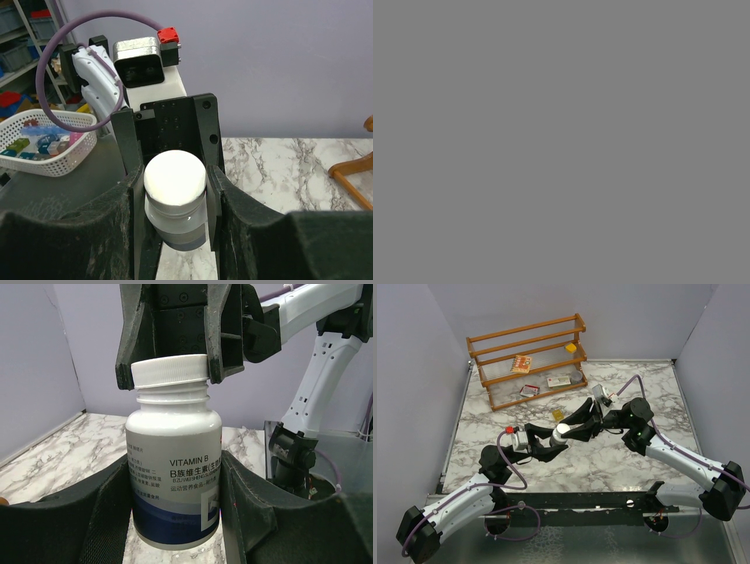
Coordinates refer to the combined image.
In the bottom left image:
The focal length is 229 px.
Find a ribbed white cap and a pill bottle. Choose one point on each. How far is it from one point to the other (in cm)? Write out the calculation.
Ribbed white cap: pixel (170, 371), depth ≈ 9.9 cm
Pill bottle: pixel (173, 477), depth ≈ 10.3 cm
Difference across the image ≈ 4.7 cm
Depth difference = 10.3 - 9.9 = 0.4 cm
Distance = √(difference across the image² + depth difference²) = √(4.7² + 0.4²) = 4.7 cm
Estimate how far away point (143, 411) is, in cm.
11.0
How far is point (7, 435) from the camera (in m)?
0.674
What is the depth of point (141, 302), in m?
0.137
